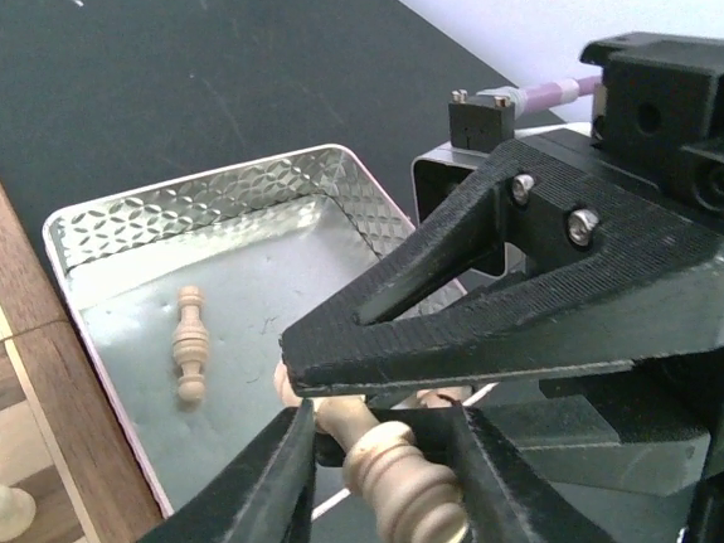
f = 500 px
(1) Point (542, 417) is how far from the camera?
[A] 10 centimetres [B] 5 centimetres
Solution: A
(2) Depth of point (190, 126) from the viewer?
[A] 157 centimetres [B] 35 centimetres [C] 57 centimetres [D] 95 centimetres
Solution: B
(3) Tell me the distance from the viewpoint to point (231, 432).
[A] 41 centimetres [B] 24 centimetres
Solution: B
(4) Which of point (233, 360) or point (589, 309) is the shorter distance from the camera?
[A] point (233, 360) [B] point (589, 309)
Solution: B
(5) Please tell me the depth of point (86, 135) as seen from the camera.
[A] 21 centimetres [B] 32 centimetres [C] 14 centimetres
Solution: B
